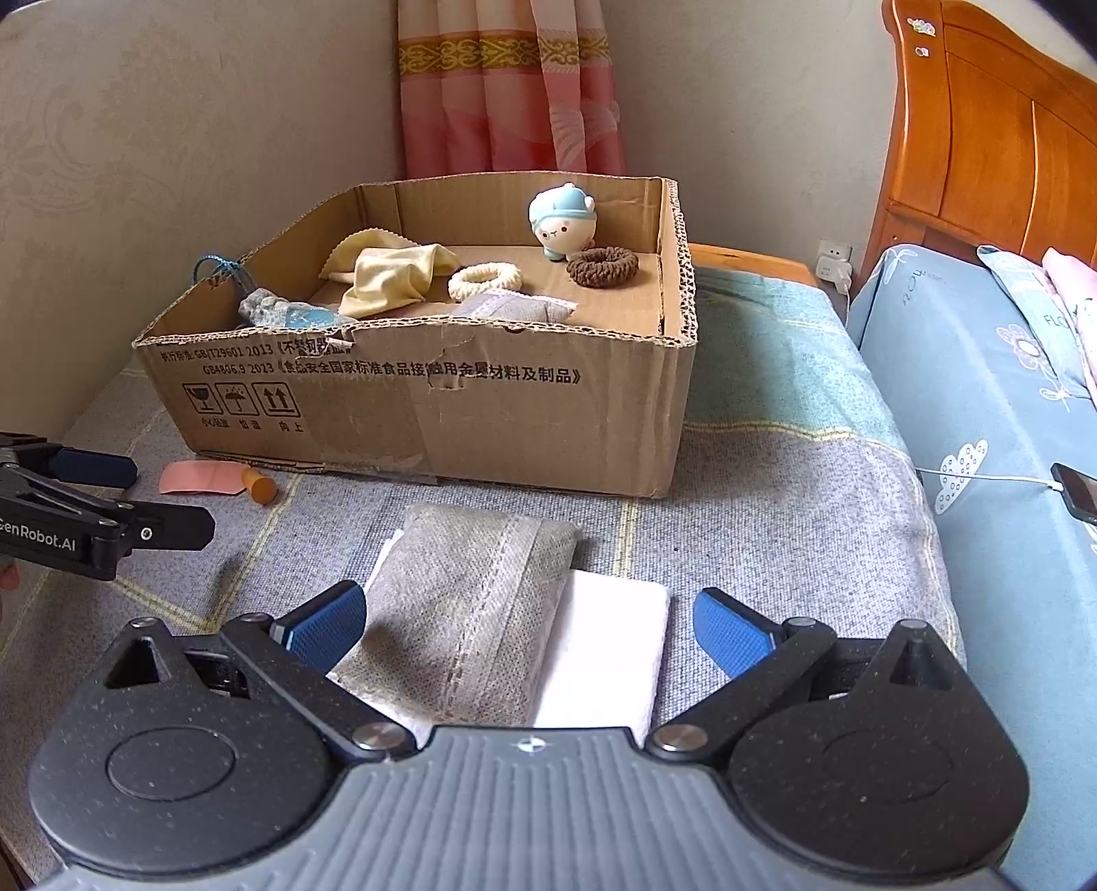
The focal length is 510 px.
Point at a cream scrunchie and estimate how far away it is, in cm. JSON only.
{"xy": [474, 279], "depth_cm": 31.2}
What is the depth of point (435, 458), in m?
0.207
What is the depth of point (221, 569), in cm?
19.4
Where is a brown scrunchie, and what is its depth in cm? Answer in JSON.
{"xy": [596, 267], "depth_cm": 30.4}
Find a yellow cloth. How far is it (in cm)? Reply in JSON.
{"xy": [386, 270], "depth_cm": 27.9}
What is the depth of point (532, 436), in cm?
18.8
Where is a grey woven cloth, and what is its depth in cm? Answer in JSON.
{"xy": [466, 592], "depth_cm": 16.2}
